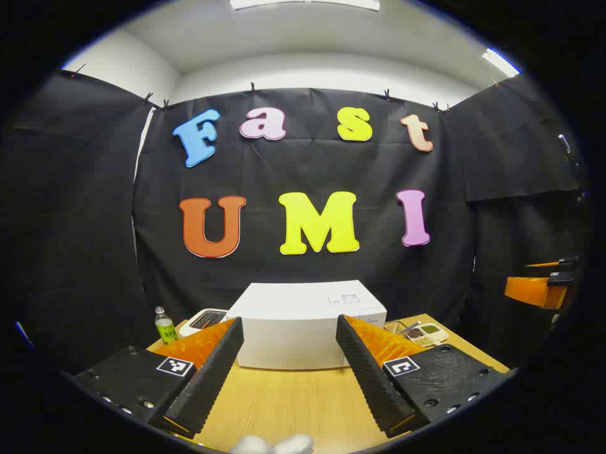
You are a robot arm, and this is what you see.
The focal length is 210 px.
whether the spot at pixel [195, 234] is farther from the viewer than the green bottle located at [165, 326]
Yes.
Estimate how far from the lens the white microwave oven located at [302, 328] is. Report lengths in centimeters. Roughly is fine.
I'd say 41 centimeters.
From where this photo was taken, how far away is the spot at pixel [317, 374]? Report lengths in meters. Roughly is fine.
Roughly 0.42 meters.
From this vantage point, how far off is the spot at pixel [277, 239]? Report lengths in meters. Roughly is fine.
I'd estimate 0.83 meters.
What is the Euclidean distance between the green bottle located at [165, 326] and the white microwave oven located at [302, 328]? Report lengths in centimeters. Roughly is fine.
Approximately 41 centimeters.
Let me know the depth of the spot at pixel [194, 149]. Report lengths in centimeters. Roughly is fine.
79 centimeters from the camera.
